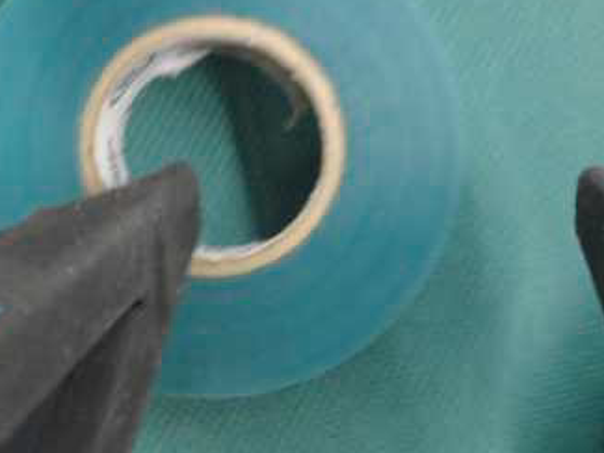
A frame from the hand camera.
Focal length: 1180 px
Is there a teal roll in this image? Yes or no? Yes.
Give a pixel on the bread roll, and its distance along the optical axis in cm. I can't answer that: there isn't a bread roll in the photo.
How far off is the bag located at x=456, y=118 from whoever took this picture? I can't find the bag in this picture.
